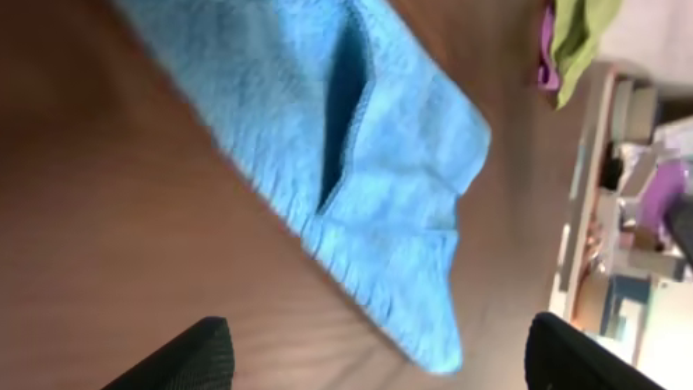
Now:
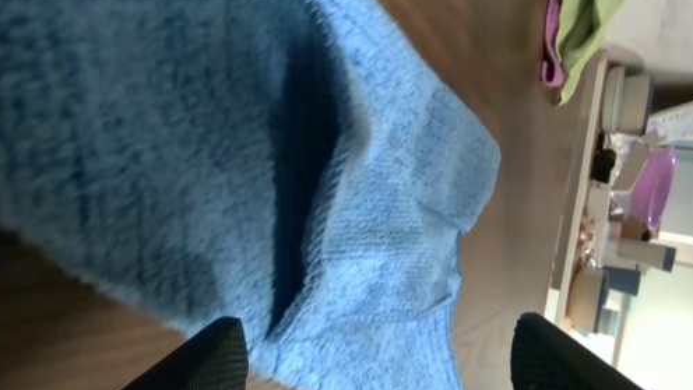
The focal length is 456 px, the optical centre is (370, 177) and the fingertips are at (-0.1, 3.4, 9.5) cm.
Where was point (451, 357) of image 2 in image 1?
[449, 297]
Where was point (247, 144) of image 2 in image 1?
[311, 88]
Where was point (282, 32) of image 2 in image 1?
[333, 23]
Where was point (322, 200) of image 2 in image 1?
[352, 128]
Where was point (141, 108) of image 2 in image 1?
[264, 56]
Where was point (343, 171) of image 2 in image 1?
[365, 112]
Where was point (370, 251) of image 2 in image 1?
[384, 174]
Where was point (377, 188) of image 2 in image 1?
[389, 132]
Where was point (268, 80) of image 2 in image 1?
[324, 50]
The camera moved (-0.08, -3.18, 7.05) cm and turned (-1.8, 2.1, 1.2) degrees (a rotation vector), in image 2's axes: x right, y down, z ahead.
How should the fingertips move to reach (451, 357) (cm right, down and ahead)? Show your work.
Same point in image 1: (449, 297)
Lens distortion: small
Without the rotation = (449, 297) rotated by (1.8, -2.1, -1.2) degrees = (434, 280)
Shift in y = 280 - 357 = -77 px
Pixels from centre = 280 - 177 = 103 px
Depth = (focal length * move down - pixels from centre * move ahead) / shift = (456 * (-3.18) - 103 * 7.05) / (-77) = (-1450.08 - 726.15) / (-77) = -2176.23 / (-77) = 28.3 cm
Right of the camera = (x - centre x) * depth / focal length = (451 - 370) * 28.3 / 456 = 5.0 cm
Down from the camera = (y - centre y) * depth / focal length = (357 - 177) * 28.3 / 456 = 11.2 cm
Offset = (right, down, depth) - fingertips = (5.0, 11.2, 28.3) - (-0.1, 3.4, 9.5) = (5.1, 7.8, 18.8) cm
If I closed now, would that point be between the fingertips? no
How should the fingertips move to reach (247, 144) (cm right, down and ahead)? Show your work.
Same point in image 1: (311, 88)
Lens distortion: small
Without the rotation = (311, 88) rotated by (1.8, -2.1, -1.2) degrees = (291, 74)
Shift in y = 74 - 144 = -70 px
Pixels from centre = 74 - 177 = -103 px
Depth = (focal length * move down - pixels from centre * move ahead) / shift = (456 * (-3.18) - (-103) * 7.05) / (-70) = (-1450.08 - (-726.15)) / (-70) = -723.93 / (-70) = 10.3 cm
Right of the camera = (x - centre x) * depth / focal length = (247 - 370) * 10.3 / 456 = -2.8 cm
Down from the camera = (y - centre y) * depth / focal length = (144 - 177) * 10.3 / 456 = -0.7 cm
Offset = (right, down, depth) - fingertips = (-2.8, -0.7, 10.3) - (-0.1, 3.4, 9.5) = (-2.7, -4.1, 0.8) cm
If I closed now, would that point be between the fingertips? no
